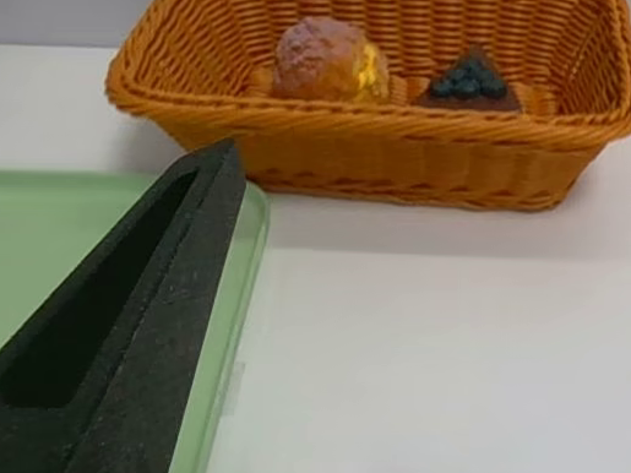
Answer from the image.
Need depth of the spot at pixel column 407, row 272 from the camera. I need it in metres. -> 0.45 m or so.
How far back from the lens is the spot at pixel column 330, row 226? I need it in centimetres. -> I'd estimate 48 cm.
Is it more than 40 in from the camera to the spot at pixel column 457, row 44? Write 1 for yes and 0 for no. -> 0
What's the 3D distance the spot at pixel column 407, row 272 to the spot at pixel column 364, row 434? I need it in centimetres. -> Looks like 11 cm.
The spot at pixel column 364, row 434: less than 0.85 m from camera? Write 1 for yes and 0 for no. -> 1
